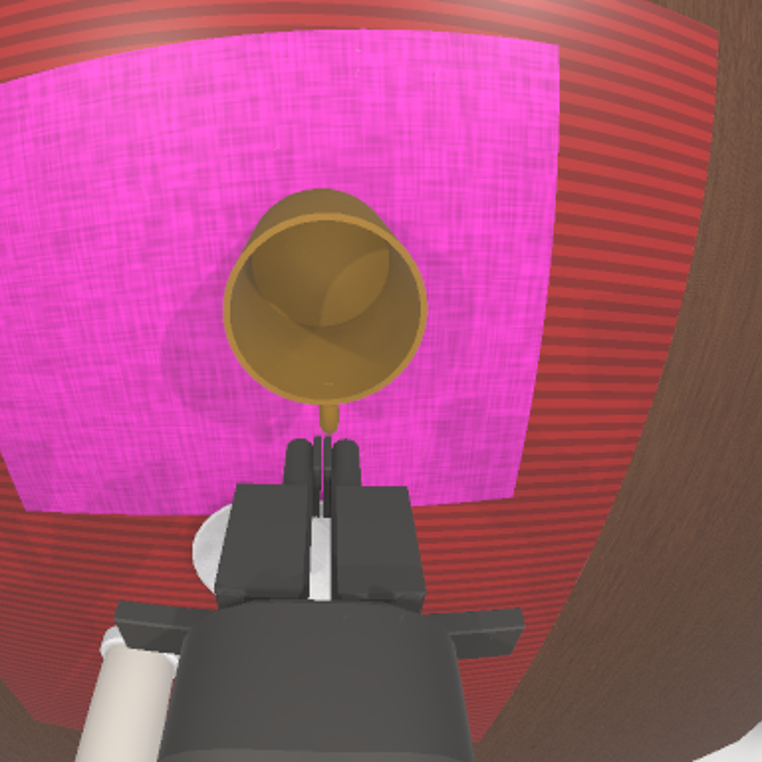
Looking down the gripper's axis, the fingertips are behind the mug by 166 mm.
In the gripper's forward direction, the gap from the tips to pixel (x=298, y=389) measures 79 mm.
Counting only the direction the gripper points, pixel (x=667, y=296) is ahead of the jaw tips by 179 mm.
